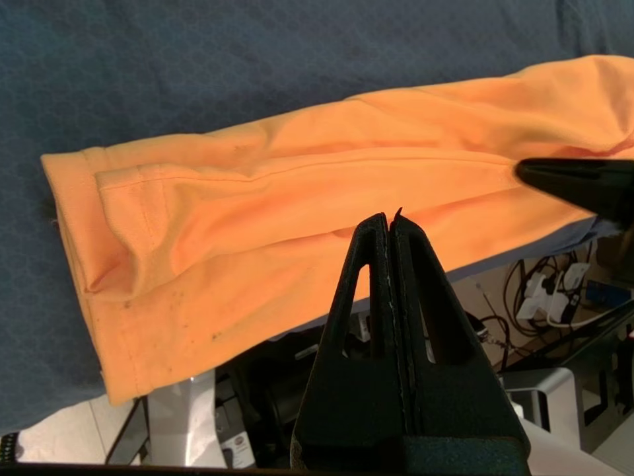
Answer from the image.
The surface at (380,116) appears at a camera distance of 22.5 cm.
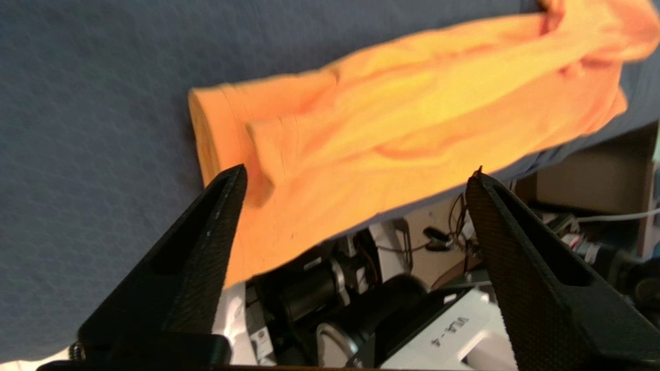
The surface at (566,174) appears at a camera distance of 119.0 cm.
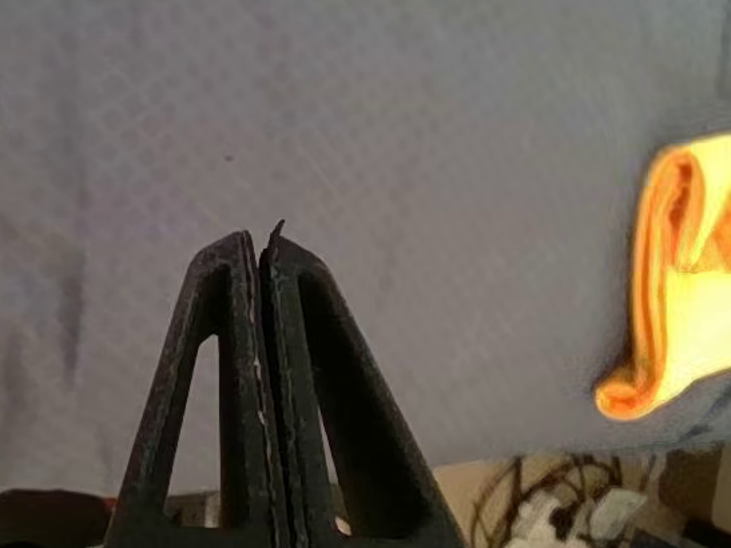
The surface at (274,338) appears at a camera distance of 10.4 cm.
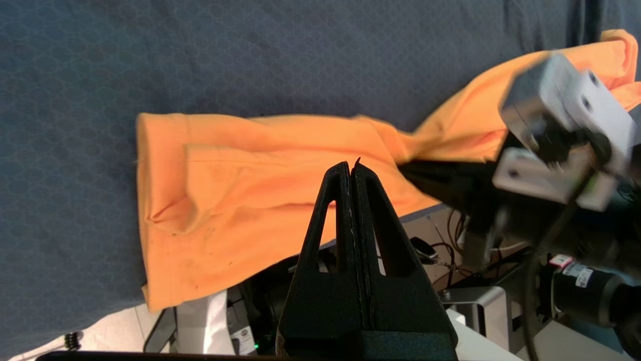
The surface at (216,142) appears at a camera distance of 16.9 cm.
